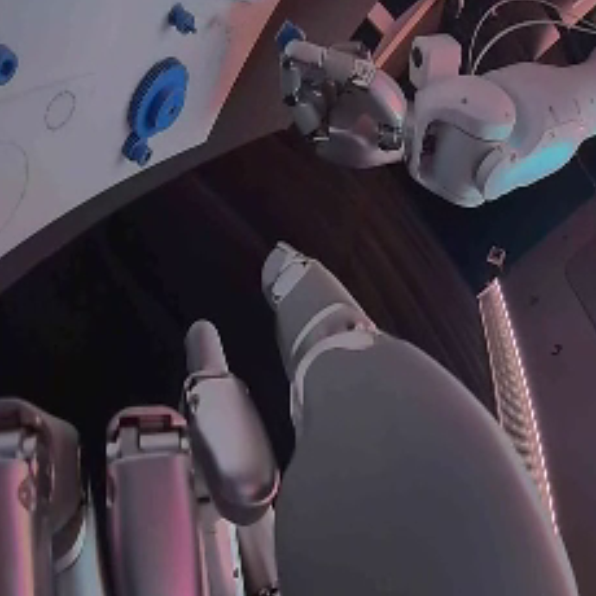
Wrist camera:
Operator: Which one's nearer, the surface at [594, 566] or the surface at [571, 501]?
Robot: surface at [594, 566]
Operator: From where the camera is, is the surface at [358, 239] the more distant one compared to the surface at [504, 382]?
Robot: no
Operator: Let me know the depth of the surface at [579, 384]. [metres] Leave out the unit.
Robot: 1.522
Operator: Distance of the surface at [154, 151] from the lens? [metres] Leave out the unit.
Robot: 0.353
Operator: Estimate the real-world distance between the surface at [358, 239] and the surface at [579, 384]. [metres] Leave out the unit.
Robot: 1.366
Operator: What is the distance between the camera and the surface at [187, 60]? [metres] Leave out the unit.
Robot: 0.294
